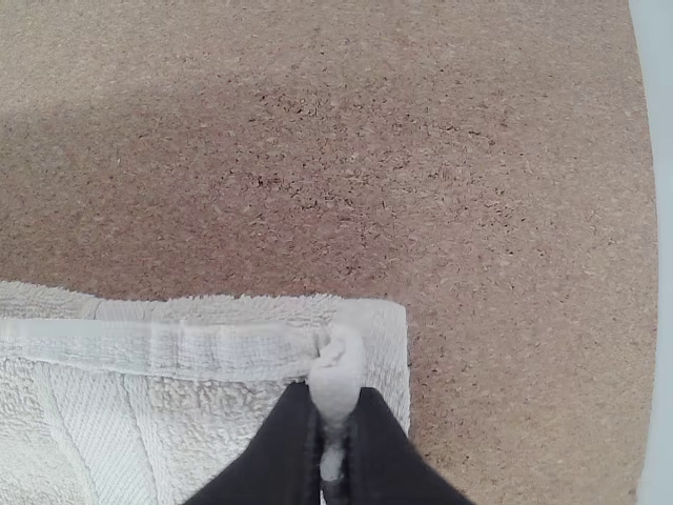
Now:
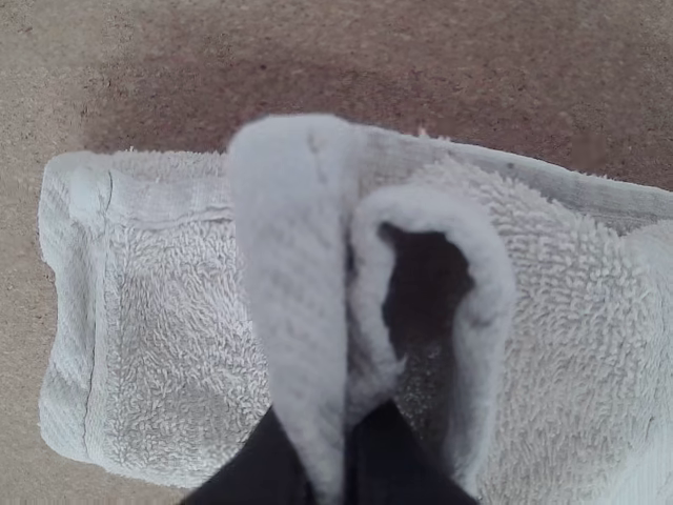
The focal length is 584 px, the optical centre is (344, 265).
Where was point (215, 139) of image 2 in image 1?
out of view
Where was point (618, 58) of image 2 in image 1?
[110, 82]
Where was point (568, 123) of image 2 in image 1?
[59, 156]
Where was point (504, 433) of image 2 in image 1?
out of view
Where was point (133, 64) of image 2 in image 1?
out of view
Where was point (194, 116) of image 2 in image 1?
out of view
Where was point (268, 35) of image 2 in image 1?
out of view
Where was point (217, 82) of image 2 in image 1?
out of view
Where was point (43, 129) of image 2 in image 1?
out of view
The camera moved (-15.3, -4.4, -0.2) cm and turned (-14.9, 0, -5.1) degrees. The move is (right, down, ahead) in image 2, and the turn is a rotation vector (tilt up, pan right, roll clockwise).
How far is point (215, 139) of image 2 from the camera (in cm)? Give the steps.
Match in image 1: out of view, so can't triangulate
Estimated depth: about 15.3 cm
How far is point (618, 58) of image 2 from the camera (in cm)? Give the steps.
Match in image 1: (110, 82)
Lens distortion: too large to triangulate
Estimated depth: about 14.8 cm
